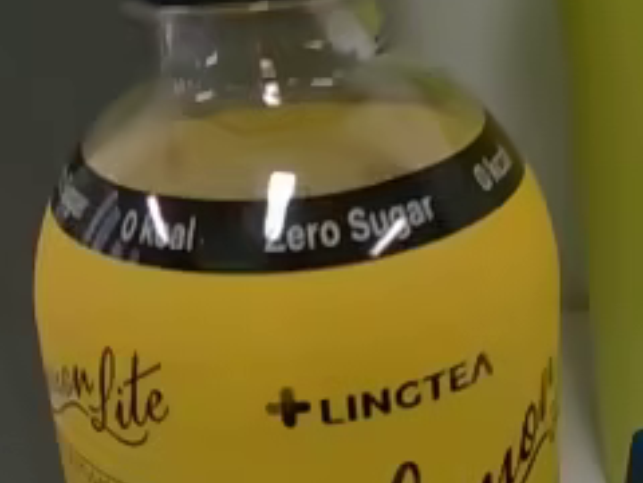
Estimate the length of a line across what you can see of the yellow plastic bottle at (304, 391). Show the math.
Real size: about 5.7 cm
Edge pixels: (49, 391), (558, 391)
Apparent size = 558 - 49 = 509 px
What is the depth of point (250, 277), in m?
0.099
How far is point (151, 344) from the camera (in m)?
0.102
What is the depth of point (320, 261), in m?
0.099
